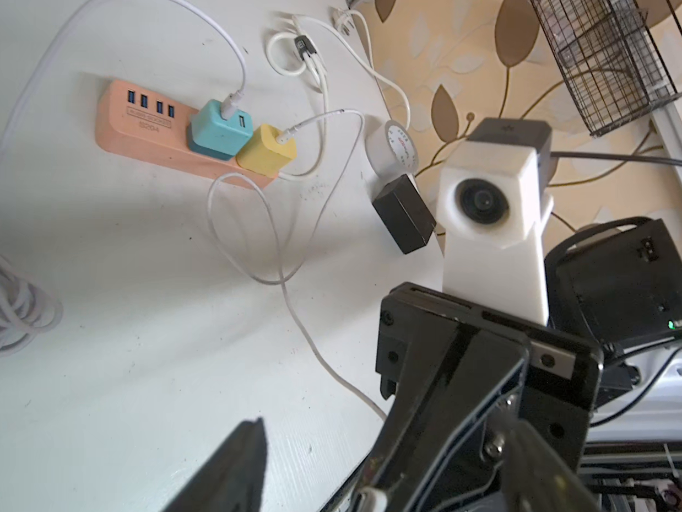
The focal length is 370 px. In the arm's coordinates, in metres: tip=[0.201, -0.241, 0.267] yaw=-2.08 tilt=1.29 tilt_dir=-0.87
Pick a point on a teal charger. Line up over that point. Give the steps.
Teal charger: at (218, 131)
Spot straight below the gripper: (62, 490)
Error right in the image ≈ -0.014 m (measured in the arm's xy plane; from this camera angle, the point appears right of the landing spot)
Error up in the image ≈ 0.237 m
Image right, in the arm's axes = (cos(yaw), sin(yaw)) = (cos(-2.08), sin(-2.08)) = (-0.487, -0.873)
Image up, in the arm's axes = (-sin(yaw), cos(yaw)) = (0.873, -0.487)
Move = error right × image right + error up × image up = -0.014 × (-0.487, -0.873) + 0.237 × (0.873, -0.487) = (0.214, -0.103) m
Target = tip + move = (0.201, -0.241) + (0.214, -0.103) = (0.415, -0.344) m
Length of the move = √(0.214² + (-0.103)²) = 0.237 m
Already lined up (within 0.02 m)? 0.237 ≥ 0.02, so no
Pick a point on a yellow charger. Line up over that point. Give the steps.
Yellow charger: at (265, 156)
Spot straight below the gripper: (62, 490)
Error right in the image ≈ 0.034 m
Error up in the image ≈ 0.253 m
Image right, in the arm's axes = (cos(yaw), sin(yaw)) = (cos(-2.08), sin(-2.08)) = (-0.487, -0.873)
Image up, in the arm's axes = (-sin(yaw), cos(yaw)) = (0.873, -0.487)
Move = error right × image right + error up × image up = 0.034 × (-0.487, -0.873) + 0.253 × (0.873, -0.487) = (0.204, -0.153) m
Target = tip + move = (0.201, -0.241) + (0.204, -0.153) = (0.405, -0.394) m
Length of the move = √(0.204² + (-0.153)²) = 0.255 m
Already lined up (within 0.02 m)? 0.255 ≥ 0.02, so no
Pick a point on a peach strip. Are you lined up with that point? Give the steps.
Peach strip: at (144, 131)
Spot straight below the gripper: (62, 490)
Error right in the image ≈ -0.056 m (measured in the arm's xy plane; from this camera angle, the point appears right of the landing spot)
Error up in the image ≈ 0.228 m
Image right, in the arm's axes = (cos(yaw), sin(yaw)) = (cos(-2.08), sin(-2.08)) = (-0.487, -0.873)
Image up, in the arm's axes = (-sin(yaw), cos(yaw)) = (0.873, -0.487)
Move = error right × image right + error up × image up = -0.056 × (-0.487, -0.873) + 0.228 × (0.873, -0.487) = (0.226, -0.062) m
Target = tip + move = (0.201, -0.241) + (0.226, -0.062) = (0.427, -0.303) m
Length of the move = √(0.226² + (-0.062)²) = 0.234 m
Lined up (within 0.02 m)? 0.234 ≥ 0.02, so no
